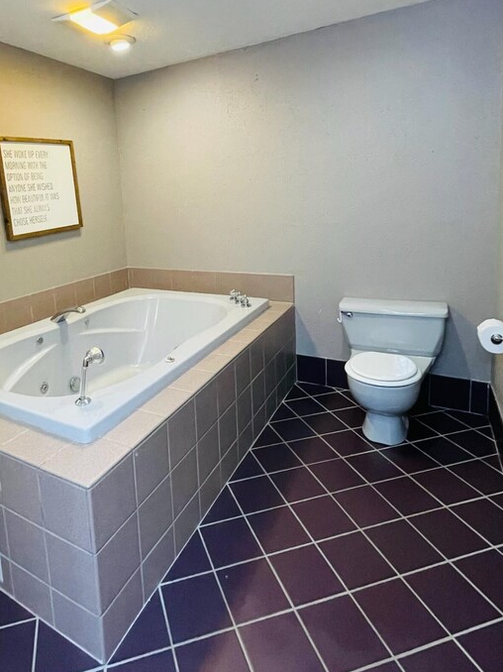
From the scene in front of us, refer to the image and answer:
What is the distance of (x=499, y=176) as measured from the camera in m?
2.32

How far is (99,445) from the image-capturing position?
4.62ft

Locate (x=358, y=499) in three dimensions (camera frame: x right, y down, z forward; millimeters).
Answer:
(459, 699, 2000)

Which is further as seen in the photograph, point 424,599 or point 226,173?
point 226,173

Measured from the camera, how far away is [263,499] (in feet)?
6.61

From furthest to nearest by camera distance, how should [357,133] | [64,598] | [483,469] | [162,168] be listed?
[162,168] > [357,133] > [483,469] > [64,598]

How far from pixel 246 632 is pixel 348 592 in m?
0.36

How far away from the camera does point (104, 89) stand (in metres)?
3.11

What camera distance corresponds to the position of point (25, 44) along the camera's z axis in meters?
2.42

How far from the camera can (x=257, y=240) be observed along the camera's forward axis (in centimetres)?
301

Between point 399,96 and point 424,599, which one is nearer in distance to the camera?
point 424,599

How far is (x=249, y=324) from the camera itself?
264 cm

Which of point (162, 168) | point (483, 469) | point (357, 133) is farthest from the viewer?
point (162, 168)

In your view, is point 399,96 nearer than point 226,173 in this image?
Yes

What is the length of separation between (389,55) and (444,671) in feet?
8.69

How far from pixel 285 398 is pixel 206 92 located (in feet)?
6.51

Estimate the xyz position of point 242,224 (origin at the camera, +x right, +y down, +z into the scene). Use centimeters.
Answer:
(-6, -73, 302)

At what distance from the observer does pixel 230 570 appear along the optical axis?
5.39ft

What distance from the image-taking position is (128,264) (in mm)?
3494

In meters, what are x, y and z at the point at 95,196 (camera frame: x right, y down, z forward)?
(-1.06, -0.94, 3.11)

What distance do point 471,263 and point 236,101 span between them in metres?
1.67

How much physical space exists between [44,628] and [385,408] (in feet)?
5.50

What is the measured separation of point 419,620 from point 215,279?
2312 mm
